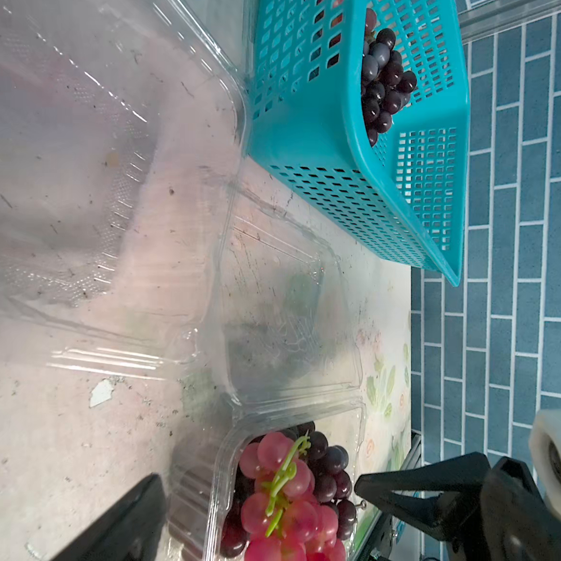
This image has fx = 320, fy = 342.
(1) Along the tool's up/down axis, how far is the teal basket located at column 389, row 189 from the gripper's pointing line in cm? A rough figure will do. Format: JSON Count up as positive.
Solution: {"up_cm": 5}
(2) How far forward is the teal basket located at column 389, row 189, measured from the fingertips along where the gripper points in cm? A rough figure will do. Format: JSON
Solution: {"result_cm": 13}
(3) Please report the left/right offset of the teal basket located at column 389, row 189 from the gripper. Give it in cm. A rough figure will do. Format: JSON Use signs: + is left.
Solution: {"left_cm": -4}
